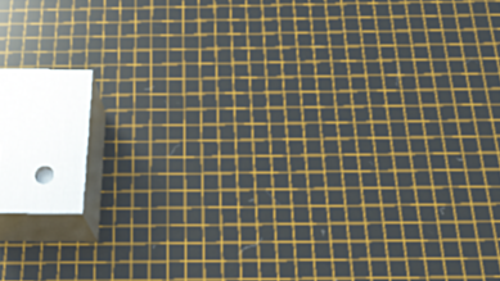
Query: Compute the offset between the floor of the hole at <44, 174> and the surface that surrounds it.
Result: 0.6 cm
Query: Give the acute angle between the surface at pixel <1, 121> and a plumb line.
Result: 90°
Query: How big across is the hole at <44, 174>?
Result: 1.0 cm
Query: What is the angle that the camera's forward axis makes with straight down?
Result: 20°
